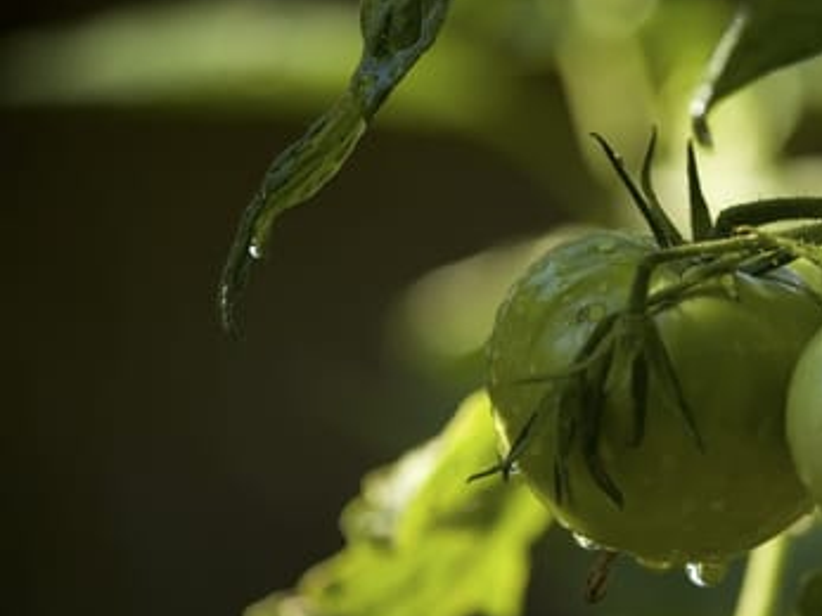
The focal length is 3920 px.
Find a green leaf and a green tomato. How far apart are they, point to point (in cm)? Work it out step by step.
Green leaf: at (782, 20), depth ≈ 66.0 cm
Green tomato: at (666, 456), depth ≈ 69.4 cm
Offset in the image plane ≈ 7.8 cm
Depth offset = 69.4 − 66.0 = 3.4 cm
Straight-line distance = √(offset in the image plane² + depth offset²) = √(7.8² + 3.4²) = 8.5 cm
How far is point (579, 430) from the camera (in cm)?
68.7
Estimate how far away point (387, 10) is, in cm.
71.6
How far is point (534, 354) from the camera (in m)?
0.70
